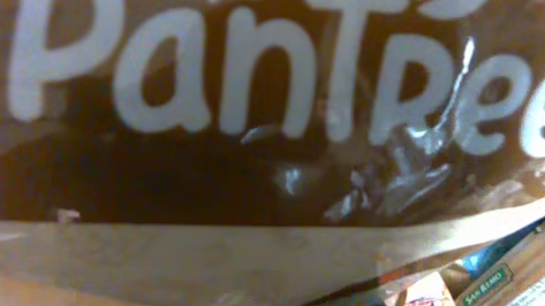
**Depth reading at the spot at (x=348, y=301) in centimetres?**
Around 6.5 centimeters.

**How far is the spot at (x=315, y=254) from me, looking through this camera in centimetres?**
Around 6.1 centimeters.

**Compute the depth of the spot at (x=310, y=241) in camera coordinates. I need it in centimetres.**
Around 6.0 centimeters.

**Guess how far the spot at (x=341, y=260) is from the lens. I need it in centimetres.**
Around 6.1 centimeters.

**Along the viewing direction, how far away is the spot at (x=323, y=247) in centimetres?**
Around 6.0 centimeters.

**Which sits closer to the camera, the spot at (x=252, y=301) or the spot at (x=484, y=283), in this frame?**
The spot at (x=252, y=301).

